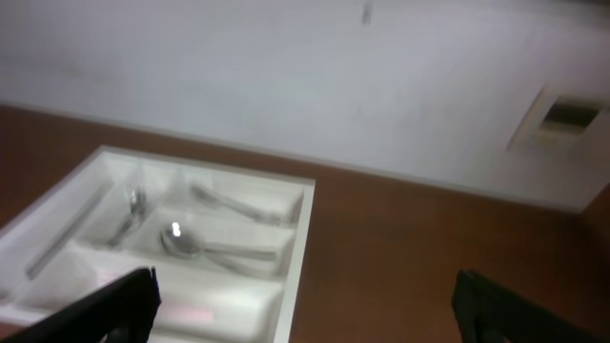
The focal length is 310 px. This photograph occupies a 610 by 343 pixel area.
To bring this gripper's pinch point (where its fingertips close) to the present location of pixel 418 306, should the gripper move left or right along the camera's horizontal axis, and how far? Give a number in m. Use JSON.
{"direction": "right", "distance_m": 0.179}

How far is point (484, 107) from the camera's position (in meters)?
0.604

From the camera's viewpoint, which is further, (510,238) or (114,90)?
(114,90)

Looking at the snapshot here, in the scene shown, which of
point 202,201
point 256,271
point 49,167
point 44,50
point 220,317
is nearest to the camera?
point 220,317

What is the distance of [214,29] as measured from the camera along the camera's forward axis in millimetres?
603

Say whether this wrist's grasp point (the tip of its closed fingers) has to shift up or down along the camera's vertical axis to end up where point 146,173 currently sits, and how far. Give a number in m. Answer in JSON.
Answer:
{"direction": "up", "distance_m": 0.028}

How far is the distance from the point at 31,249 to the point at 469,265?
0.711m

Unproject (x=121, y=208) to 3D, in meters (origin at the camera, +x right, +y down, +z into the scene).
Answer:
(-0.320, 0.066, 0.543)

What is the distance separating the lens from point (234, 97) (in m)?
0.687

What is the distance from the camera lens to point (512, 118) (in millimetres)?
607

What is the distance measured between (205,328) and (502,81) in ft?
2.123

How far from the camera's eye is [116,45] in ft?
2.161

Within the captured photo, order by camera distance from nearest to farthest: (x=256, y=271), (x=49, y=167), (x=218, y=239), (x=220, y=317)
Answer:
(x=220, y=317) < (x=256, y=271) < (x=218, y=239) < (x=49, y=167)

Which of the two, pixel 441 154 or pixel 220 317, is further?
pixel 441 154

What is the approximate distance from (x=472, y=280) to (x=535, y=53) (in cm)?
62.1

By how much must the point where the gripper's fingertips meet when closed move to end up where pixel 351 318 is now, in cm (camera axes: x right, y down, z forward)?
(7.1, 18.0, 35.2)

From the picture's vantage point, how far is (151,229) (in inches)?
19.34

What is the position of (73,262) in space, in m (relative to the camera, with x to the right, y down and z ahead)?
(-0.332, 0.134, 0.445)

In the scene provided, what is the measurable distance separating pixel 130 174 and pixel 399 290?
517 mm

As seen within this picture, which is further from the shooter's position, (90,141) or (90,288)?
(90,141)

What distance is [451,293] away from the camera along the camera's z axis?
49.3 centimetres

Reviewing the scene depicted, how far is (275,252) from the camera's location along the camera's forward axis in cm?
51.7

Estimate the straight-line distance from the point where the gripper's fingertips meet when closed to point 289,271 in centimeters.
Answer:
36.1

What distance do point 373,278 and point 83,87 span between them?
0.781 m

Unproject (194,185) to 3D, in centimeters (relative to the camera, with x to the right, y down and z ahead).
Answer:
(-20.9, 2.9, 60.1)

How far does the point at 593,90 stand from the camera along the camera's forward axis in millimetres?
553

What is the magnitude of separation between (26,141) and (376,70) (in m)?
0.776
